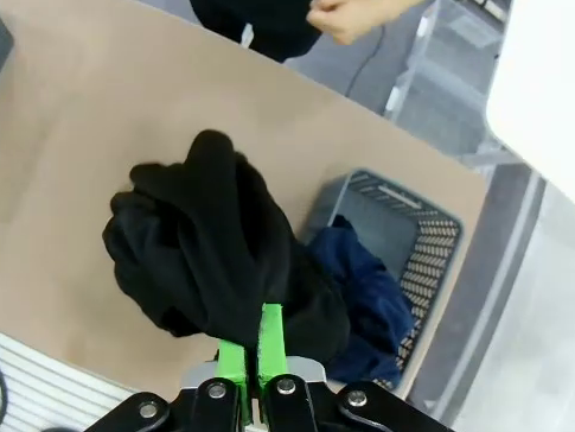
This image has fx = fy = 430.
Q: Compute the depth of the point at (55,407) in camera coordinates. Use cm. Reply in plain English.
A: Its depth is about 74.4 cm.
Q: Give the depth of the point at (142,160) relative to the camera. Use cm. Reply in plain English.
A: 64.7 cm.
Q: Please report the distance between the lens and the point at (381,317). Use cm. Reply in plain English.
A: It's about 52.9 cm away.
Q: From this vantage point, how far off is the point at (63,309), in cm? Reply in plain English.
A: Estimated at 62.1 cm.
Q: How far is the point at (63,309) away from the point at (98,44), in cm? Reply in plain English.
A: 43.5 cm
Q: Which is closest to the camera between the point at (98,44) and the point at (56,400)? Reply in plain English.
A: The point at (98,44) is closer to the camera.
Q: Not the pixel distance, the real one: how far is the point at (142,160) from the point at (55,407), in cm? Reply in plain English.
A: Roughly 55.6 cm in a straight line.
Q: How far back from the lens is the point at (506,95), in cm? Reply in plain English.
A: I'd estimate 82.3 cm.
